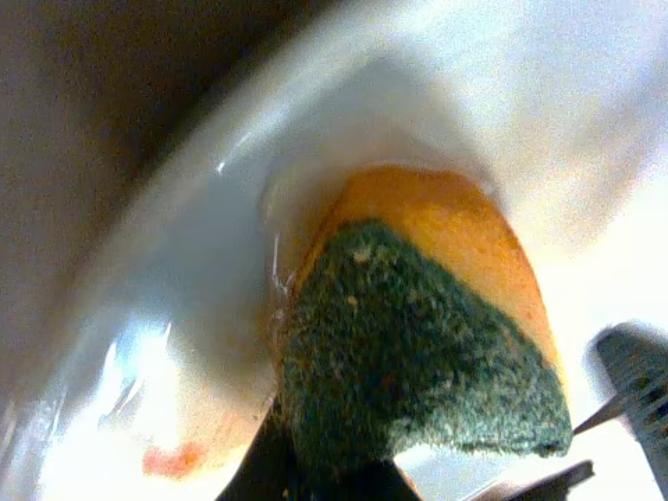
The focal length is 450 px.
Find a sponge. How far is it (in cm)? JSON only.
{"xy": [418, 347], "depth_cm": 7.1}
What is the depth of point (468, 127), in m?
0.084
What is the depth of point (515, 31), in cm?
7.4
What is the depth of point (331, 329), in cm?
7.2
